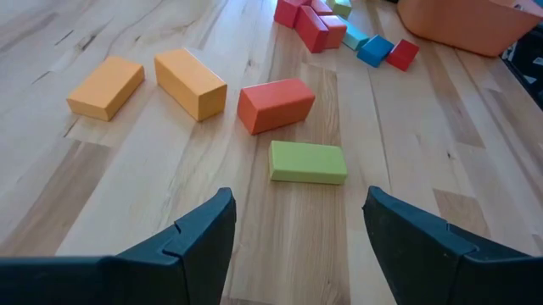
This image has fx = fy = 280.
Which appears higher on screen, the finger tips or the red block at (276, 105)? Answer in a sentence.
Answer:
In the picture, the red block at (276, 105) appears higher than the finger tips.
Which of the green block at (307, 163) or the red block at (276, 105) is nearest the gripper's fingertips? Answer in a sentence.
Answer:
The green block is the closer one.
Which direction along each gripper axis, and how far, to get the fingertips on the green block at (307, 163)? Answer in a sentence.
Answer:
You'd move 15 mm to the right, 23 mm down and 102 mm forward.
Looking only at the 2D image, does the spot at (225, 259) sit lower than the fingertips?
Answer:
Yes.
